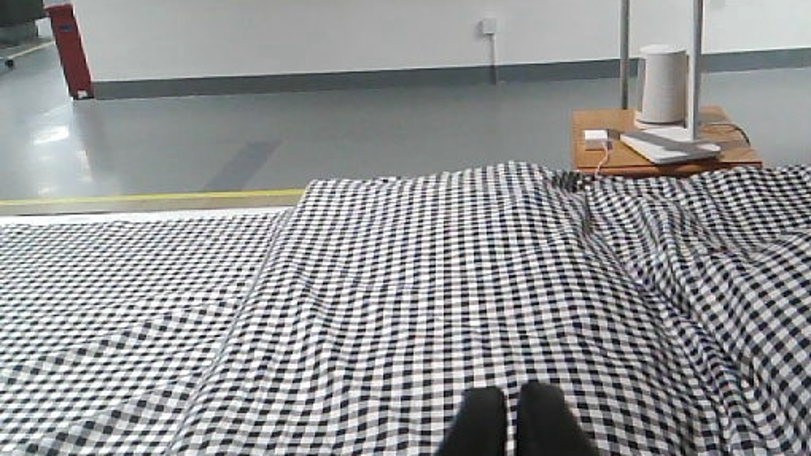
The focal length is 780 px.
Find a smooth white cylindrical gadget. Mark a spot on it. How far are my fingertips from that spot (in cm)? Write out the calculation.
Where the fingertips would meet: pixel (512, 443), depth: about 12.0 cm
Smooth white cylindrical gadget: pixel (665, 62), depth: about 186.2 cm
Ahead = object depth - fingertip depth = 186.2 - 12.0 = 174.2 cm
Right of the fingertips: about 36.1 cm
Down from the fingertips: about -46.9 cm
Straight-line distance = sqrt(ahead^2 + right^2 + down^2) = sqrt(174.2^2 + 36.1^2 + (-46.9)^2) = 184.0 cm
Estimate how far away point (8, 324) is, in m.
1.15
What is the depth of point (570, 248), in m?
1.07
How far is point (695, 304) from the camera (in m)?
0.98
